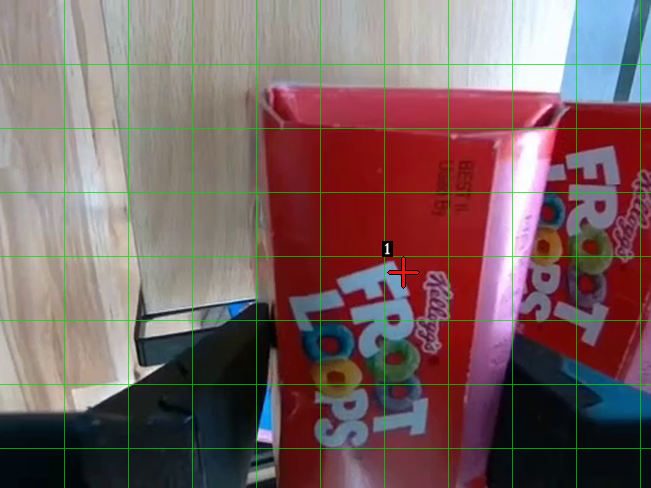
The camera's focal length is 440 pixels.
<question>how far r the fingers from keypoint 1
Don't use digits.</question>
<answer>Five centimetres.</answer>
